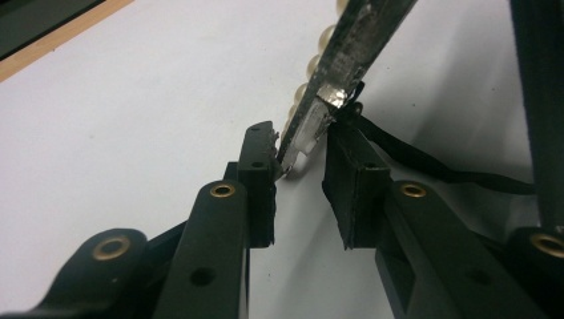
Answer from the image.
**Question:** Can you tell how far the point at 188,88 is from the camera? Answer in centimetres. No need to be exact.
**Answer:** About 21cm.

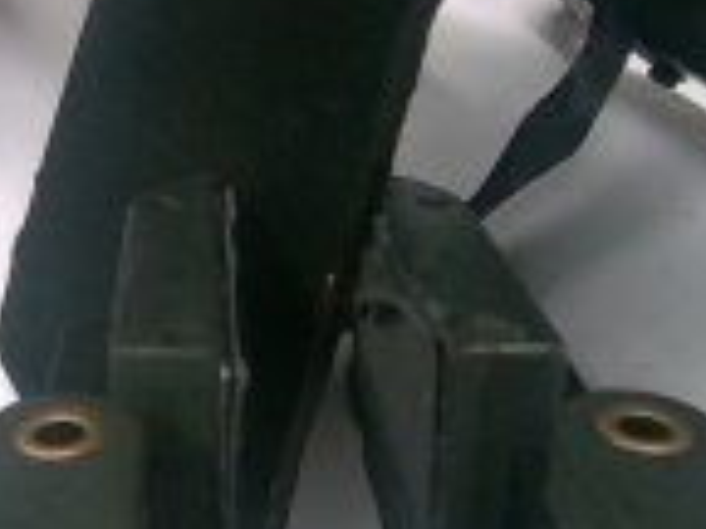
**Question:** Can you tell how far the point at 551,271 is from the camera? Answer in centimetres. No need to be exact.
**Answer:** About 17cm.

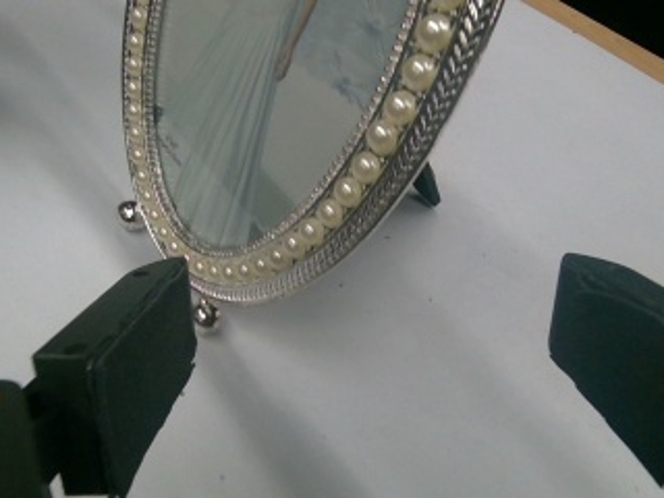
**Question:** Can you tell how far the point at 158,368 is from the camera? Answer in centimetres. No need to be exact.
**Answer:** About 8cm.

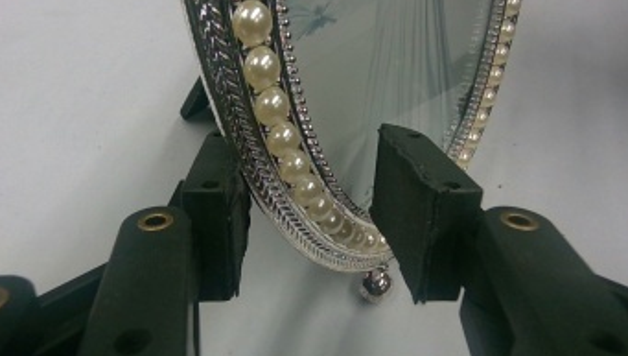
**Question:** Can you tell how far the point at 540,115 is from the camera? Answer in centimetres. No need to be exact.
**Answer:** About 22cm.

